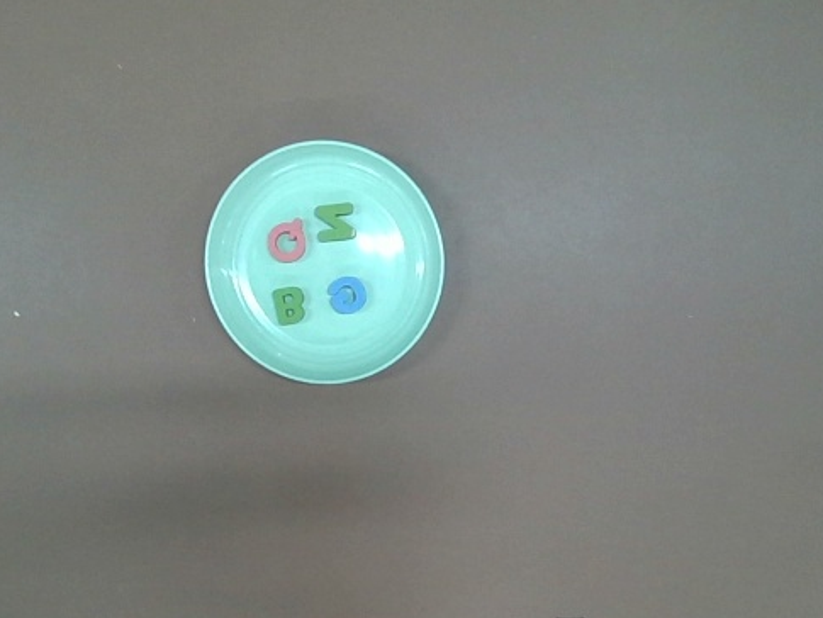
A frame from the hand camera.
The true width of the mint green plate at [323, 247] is eight inches.
